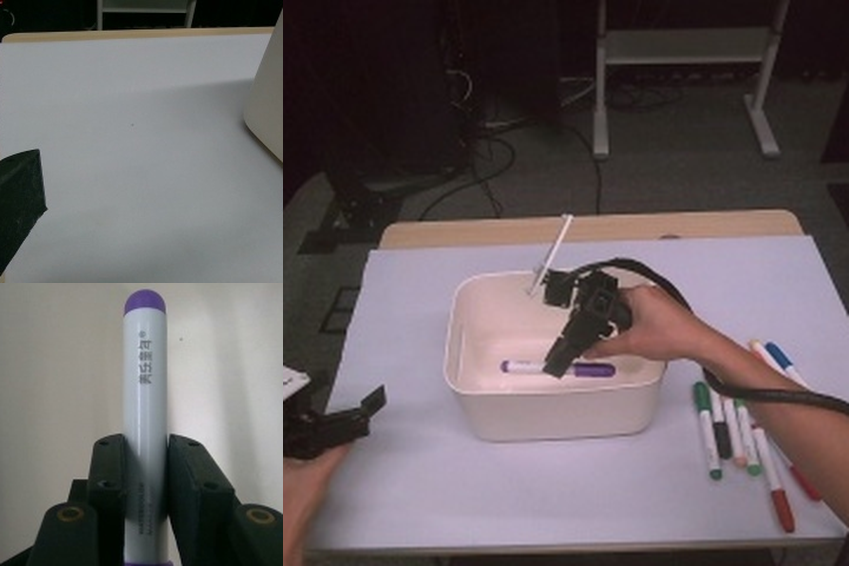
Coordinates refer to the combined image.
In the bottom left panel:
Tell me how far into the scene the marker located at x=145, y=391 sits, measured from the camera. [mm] 94 millimetres
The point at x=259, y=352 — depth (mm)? 223 millimetres
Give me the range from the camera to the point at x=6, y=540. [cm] 9.4 centimetres
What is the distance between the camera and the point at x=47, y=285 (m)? 0.145 metres
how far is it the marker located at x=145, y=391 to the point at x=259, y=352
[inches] 6.1 inches
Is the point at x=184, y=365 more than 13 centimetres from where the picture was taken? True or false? true
